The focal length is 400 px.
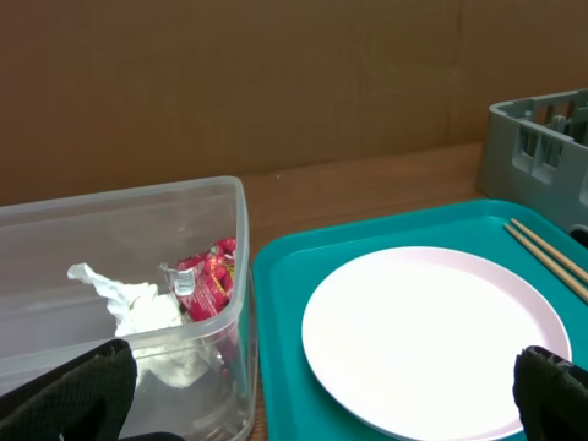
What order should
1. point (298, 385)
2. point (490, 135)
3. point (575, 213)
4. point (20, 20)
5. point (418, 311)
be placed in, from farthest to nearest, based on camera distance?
point (20, 20) → point (490, 135) → point (575, 213) → point (418, 311) → point (298, 385)

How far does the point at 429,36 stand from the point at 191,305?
0.485m

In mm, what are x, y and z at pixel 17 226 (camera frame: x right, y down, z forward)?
(-225, 5, 343)

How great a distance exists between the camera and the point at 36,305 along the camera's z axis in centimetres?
38.3

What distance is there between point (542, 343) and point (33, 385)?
0.296 meters

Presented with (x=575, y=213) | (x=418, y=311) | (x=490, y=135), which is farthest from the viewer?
(x=490, y=135)

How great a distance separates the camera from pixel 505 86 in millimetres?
594

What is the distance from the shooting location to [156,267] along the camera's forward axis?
1.239 feet

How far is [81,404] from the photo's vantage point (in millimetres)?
78

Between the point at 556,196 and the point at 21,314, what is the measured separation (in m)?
0.518

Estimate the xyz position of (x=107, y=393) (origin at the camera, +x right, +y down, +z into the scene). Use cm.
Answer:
(-3.9, 3.7, 8.7)

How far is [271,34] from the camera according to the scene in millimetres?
526

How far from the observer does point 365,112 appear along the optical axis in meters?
0.589

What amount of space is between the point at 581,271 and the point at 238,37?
474 millimetres

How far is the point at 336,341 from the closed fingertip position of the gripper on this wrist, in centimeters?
20.8

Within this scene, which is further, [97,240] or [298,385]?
[97,240]

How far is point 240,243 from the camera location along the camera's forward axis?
25.7cm

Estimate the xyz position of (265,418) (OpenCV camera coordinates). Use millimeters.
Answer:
(-18, 128, 258)

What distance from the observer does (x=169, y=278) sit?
33.2 cm

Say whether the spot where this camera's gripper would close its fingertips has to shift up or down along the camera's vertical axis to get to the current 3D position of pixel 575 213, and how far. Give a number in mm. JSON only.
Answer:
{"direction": "up", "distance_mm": 40}

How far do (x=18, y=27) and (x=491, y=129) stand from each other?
22.83 inches

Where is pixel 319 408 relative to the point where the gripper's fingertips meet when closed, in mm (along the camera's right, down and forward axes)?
(10, 89, 165)

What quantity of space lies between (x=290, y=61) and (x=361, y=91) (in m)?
0.111

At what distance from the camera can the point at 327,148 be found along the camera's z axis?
24.12 inches

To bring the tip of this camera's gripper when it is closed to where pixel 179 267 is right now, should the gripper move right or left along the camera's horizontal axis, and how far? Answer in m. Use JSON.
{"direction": "left", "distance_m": 0.102}

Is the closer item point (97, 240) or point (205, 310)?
point (205, 310)
